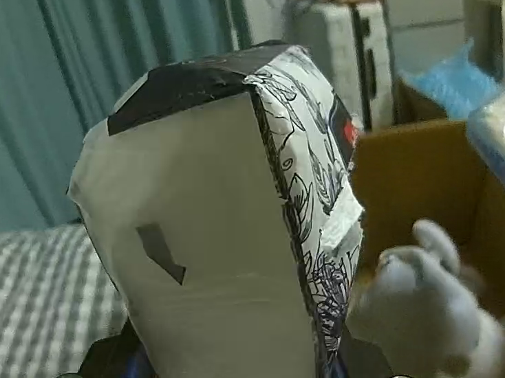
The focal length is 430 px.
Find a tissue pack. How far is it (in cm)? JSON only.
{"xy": [211, 190], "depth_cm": 7.0}
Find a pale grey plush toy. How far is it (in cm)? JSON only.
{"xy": [417, 308], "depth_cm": 18.5}
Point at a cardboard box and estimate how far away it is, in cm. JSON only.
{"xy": [414, 172], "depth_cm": 25.3}
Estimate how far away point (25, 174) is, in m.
1.338
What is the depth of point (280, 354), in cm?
8.2
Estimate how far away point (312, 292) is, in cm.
7.5
